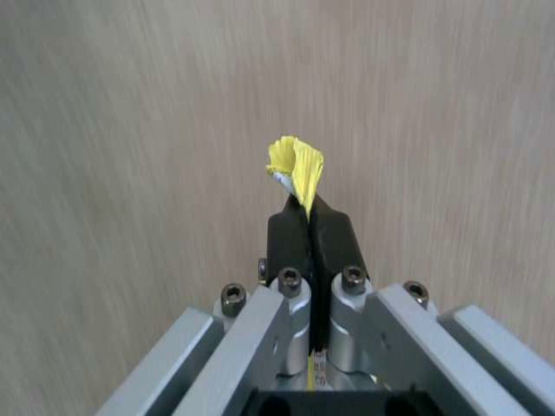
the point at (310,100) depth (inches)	10.0
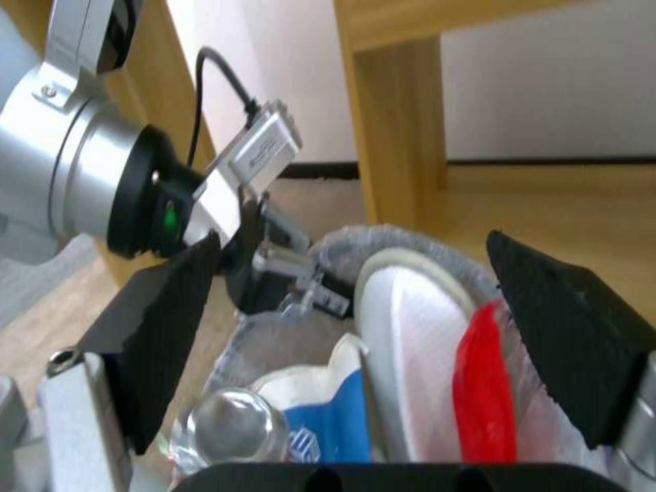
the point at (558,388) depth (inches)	3.5
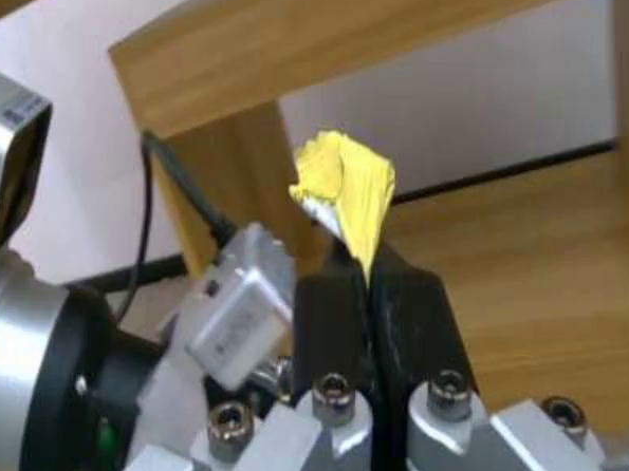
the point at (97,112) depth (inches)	44.5
